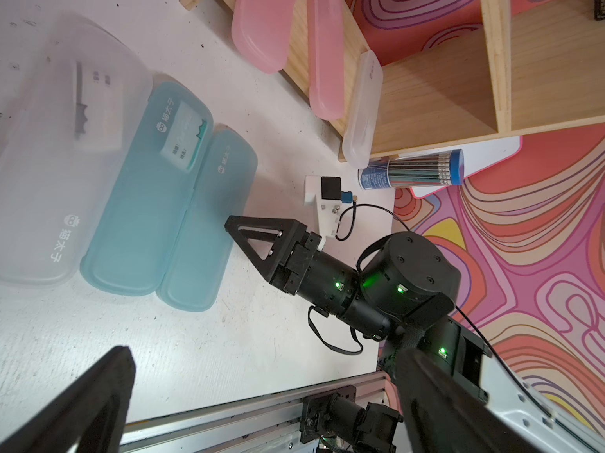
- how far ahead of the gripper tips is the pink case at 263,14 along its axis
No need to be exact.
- About 12in, forward only.
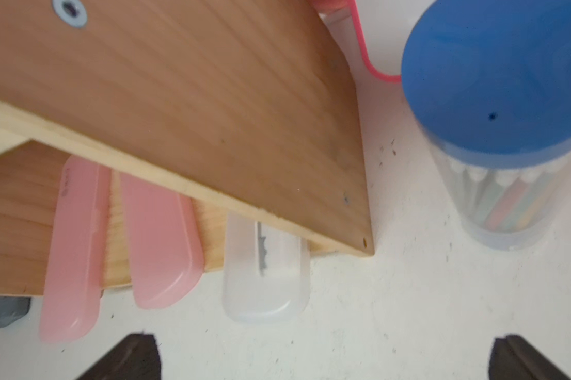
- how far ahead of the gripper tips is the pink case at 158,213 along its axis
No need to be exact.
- About 9in, forward only.
